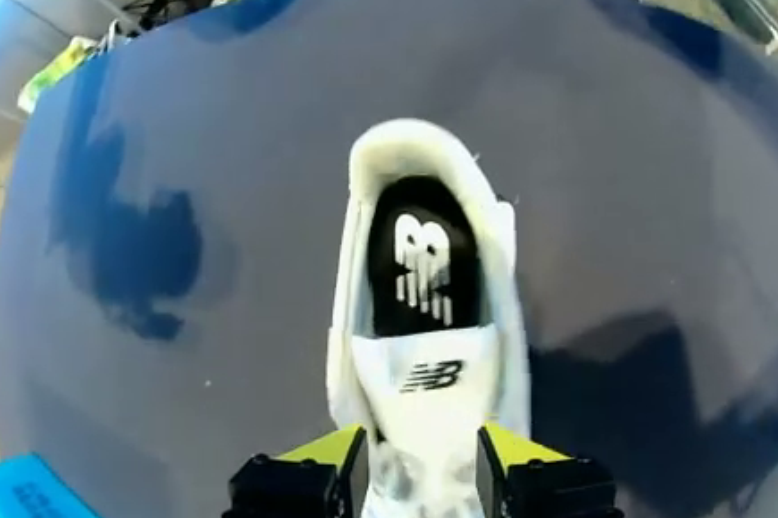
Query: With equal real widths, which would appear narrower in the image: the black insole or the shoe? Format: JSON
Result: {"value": "the black insole"}
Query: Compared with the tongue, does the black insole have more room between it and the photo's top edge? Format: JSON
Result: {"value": "no"}
